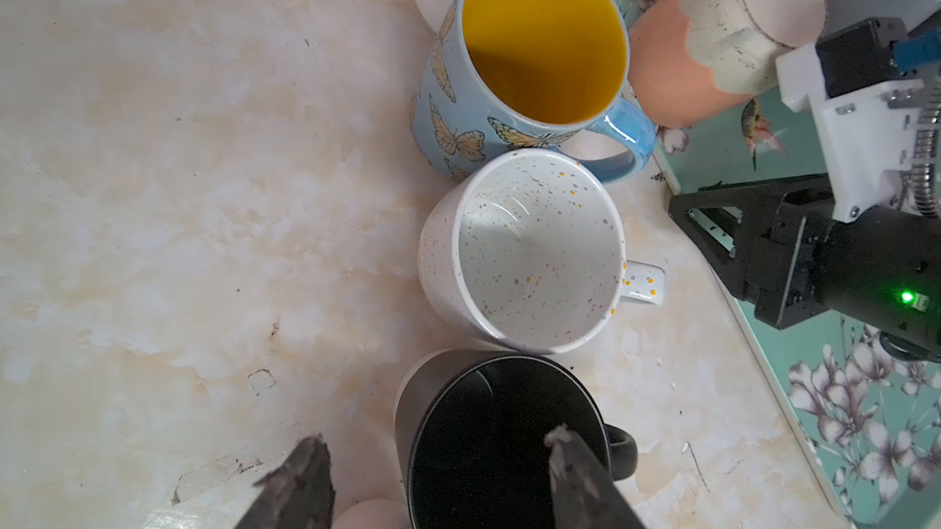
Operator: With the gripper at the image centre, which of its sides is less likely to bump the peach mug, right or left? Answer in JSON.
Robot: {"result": "left"}
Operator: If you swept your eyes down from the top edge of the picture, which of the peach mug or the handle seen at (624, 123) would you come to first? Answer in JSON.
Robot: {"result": "the peach mug"}
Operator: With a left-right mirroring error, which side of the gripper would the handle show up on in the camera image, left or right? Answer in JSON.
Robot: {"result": "left"}
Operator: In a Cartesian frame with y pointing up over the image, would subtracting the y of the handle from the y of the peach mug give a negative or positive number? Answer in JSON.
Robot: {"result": "positive"}
